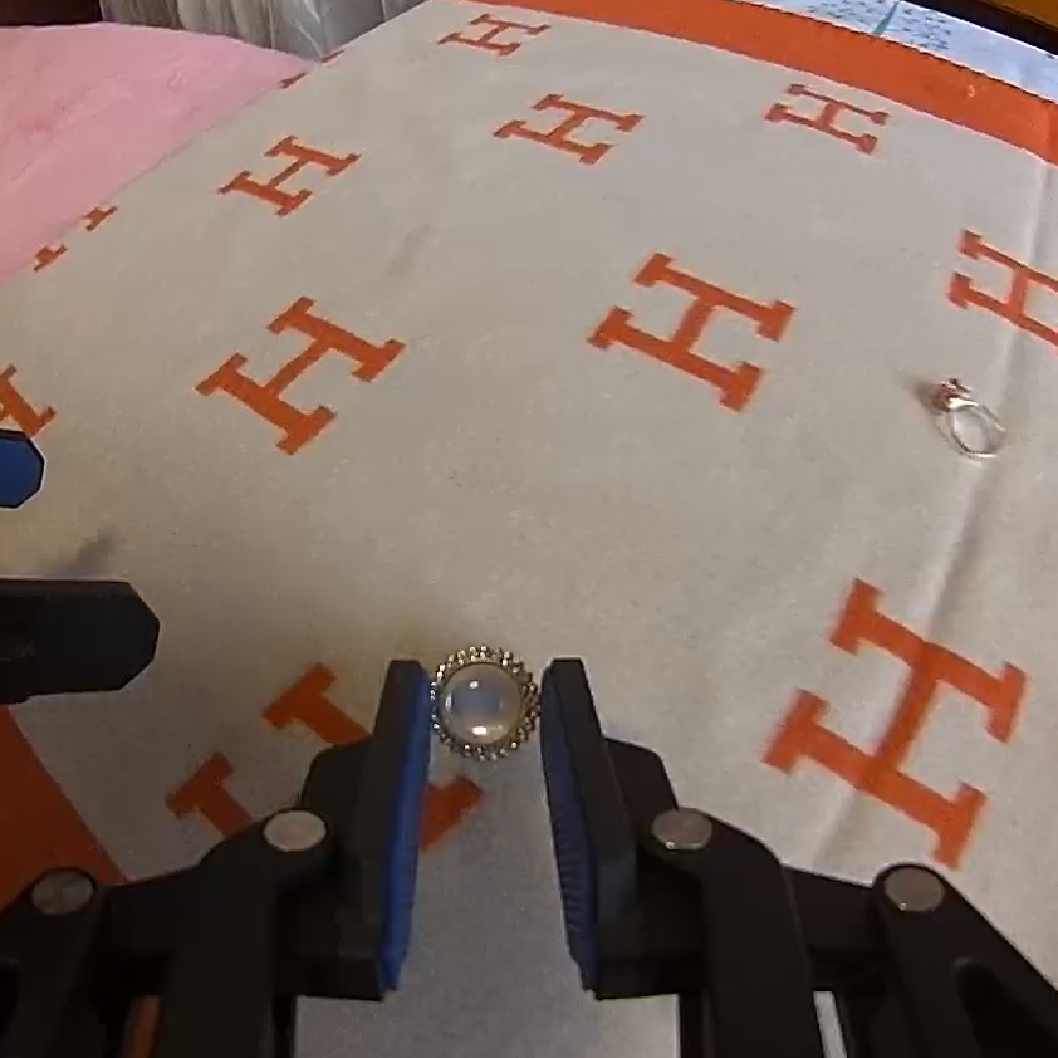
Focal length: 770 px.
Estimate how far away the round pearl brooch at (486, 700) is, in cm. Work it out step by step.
Physical span ≈ 2.0 cm
Edges: (486, 647), (486, 760)
Span in pixels = 760 - 647 = 113 px
Depth = focal length · physical span / span in pixels = 770 · 2.0 / 113 = 13.6 cm
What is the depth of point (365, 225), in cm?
24.7
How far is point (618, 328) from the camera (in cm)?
20.1
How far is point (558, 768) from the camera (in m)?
0.099
